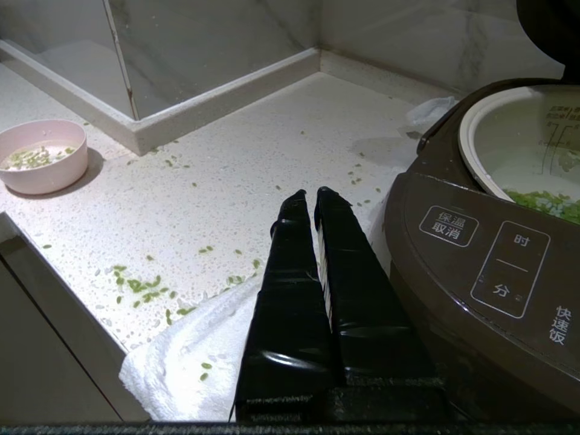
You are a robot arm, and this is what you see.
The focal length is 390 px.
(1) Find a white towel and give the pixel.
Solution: (188, 356)
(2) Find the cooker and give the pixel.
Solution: (502, 284)
